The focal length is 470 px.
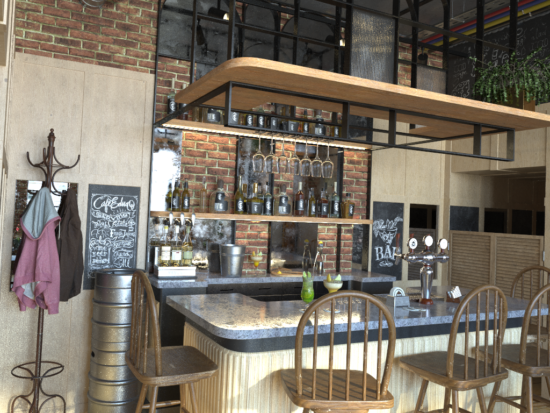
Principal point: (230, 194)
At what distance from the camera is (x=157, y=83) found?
3.69m

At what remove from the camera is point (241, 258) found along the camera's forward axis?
372cm

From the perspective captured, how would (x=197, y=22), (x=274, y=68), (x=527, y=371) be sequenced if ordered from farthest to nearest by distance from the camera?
1. (x=197, y=22)
2. (x=527, y=371)
3. (x=274, y=68)

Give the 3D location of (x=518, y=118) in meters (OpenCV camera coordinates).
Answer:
(1.77, -0.47, 2.91)

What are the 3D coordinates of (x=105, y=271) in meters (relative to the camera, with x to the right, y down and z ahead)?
(-0.90, 0.56, 3.42)

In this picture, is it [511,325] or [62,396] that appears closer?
[511,325]

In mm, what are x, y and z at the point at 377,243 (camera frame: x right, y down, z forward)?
(1423, 478, 4572)

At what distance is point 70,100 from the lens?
3415 mm

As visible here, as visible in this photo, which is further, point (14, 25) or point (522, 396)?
point (522, 396)

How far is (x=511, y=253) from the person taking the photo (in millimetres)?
4252

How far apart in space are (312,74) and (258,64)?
0.29 meters

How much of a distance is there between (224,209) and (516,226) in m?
3.61

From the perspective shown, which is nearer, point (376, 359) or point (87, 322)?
point (376, 359)

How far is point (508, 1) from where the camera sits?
11.9 ft

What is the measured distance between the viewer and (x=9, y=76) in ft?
7.44

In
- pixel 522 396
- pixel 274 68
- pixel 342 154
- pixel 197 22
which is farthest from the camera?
pixel 342 154

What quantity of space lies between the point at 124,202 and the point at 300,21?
2248mm

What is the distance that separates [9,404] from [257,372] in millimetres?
2010

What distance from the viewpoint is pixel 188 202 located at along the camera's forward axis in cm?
366

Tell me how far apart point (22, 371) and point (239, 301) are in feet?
5.57

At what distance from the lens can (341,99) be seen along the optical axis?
2.62m

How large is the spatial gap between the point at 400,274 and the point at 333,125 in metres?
2.11

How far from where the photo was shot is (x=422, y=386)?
2.44 meters
